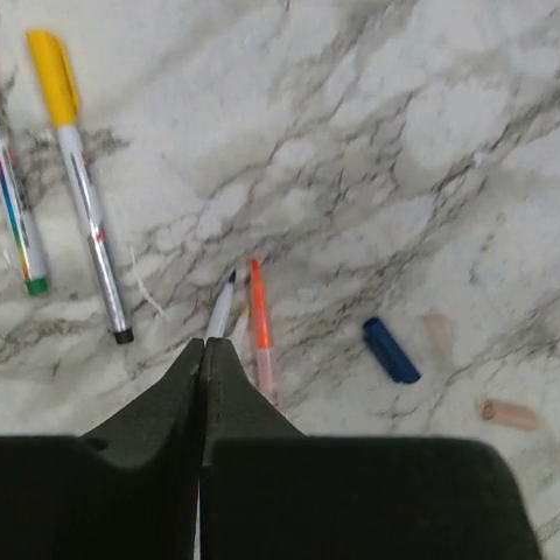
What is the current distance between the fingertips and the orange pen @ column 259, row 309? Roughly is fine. roughly 11 centimetres
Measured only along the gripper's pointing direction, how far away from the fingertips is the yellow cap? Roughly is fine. Approximately 14 centimetres.
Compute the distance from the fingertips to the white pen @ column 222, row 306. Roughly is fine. Distance is 10 centimetres.
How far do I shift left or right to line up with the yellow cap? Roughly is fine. Close to 7 centimetres to the left.
